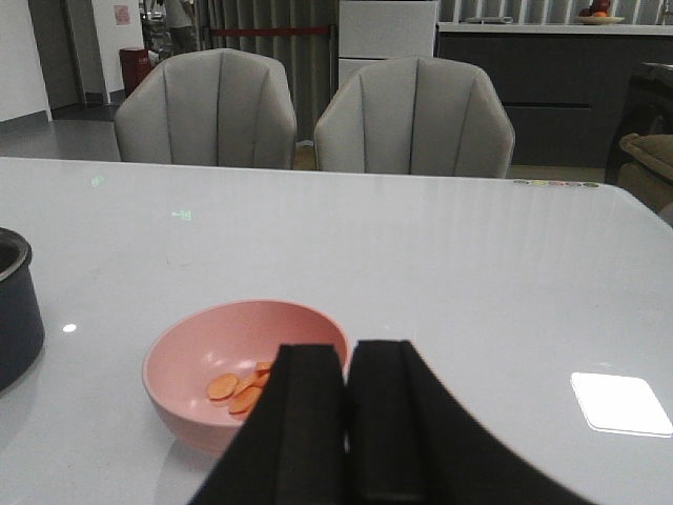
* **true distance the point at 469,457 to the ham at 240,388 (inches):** 13
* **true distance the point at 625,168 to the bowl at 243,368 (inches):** 53
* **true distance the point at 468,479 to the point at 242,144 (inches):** 51
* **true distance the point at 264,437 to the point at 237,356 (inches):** 13
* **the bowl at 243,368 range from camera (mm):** 391
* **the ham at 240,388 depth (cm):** 38
